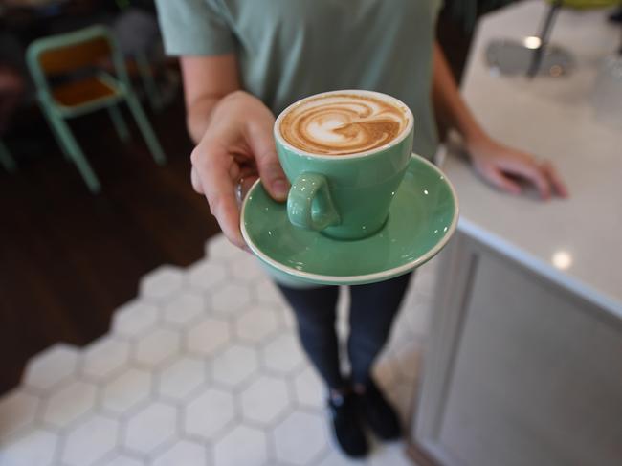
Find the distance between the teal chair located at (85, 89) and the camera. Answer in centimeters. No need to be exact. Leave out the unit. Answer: 210
